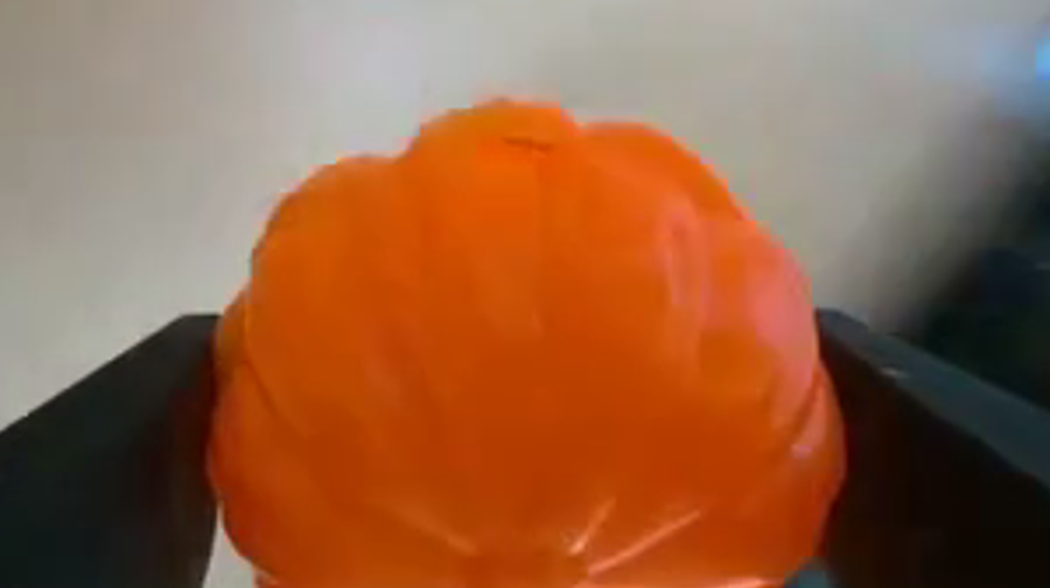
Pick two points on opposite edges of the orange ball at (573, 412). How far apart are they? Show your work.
Actual span ≈ 4.6 cm
Edges: (217, 504), (817, 350)
Span in the image = sqrt((817 - 217)^2 + (504 - 350)^2) = 619 px
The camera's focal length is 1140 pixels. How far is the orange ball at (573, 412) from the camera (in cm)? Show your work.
Distance = focal length * actual span / span in the image = 1140 * 4.6 / 619 = 8.5 cm
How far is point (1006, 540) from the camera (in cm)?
6.5
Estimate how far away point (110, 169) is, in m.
0.133
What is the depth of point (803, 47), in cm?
24.1
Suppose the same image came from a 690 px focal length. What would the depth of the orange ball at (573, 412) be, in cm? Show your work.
Distance = focal length * actual span / span in the image = 690 * 4.6 / 619 = 5.1 cm
